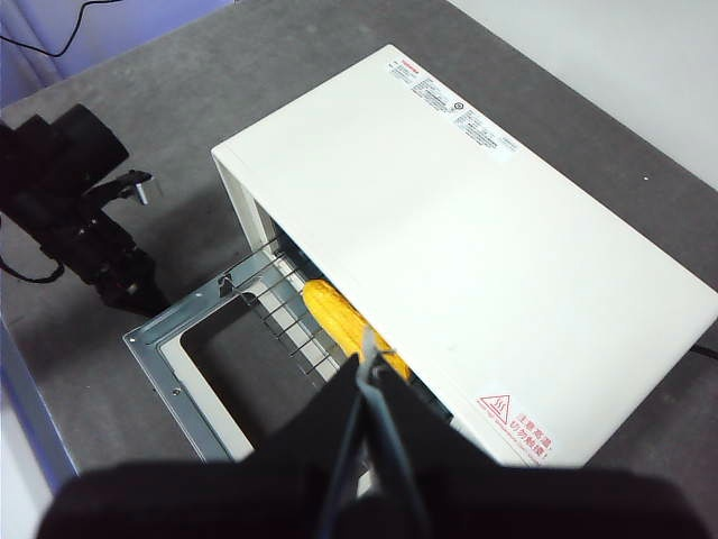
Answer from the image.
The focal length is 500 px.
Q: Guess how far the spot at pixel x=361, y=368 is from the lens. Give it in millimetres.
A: 114 millimetres
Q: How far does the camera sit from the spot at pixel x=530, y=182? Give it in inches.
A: 15.6 inches
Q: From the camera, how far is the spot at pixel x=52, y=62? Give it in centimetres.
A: 92.9 centimetres
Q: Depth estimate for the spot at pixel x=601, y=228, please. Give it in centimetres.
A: 37.4 centimetres
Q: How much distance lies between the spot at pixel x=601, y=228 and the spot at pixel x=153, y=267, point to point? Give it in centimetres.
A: 41.8 centimetres
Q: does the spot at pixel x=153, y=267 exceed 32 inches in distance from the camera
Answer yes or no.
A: no
